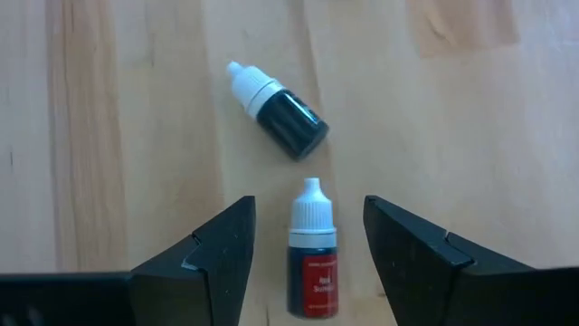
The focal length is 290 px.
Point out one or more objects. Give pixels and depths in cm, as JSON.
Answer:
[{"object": "red-labelled bottle", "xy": [311, 255], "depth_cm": 10.0}]

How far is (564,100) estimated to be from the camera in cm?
11.8

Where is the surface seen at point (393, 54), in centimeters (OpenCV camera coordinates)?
(4.6, -4.6, 12.6)

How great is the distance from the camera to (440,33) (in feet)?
0.414

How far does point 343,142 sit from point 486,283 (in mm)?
78

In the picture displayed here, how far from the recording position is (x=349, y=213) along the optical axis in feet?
0.389

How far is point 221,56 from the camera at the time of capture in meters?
0.132

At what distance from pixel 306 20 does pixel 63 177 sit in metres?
0.128

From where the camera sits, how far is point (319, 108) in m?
0.125

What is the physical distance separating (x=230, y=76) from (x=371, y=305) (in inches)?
4.36

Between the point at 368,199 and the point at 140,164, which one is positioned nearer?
the point at 368,199

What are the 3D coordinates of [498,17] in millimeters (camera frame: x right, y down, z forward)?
(91, -62, 125)

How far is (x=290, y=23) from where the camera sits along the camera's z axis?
5.19 inches

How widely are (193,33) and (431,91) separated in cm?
10.8

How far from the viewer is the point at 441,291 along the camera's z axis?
0.064 meters

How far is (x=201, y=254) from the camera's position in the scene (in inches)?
2.54

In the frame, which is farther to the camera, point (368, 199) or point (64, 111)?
point (64, 111)
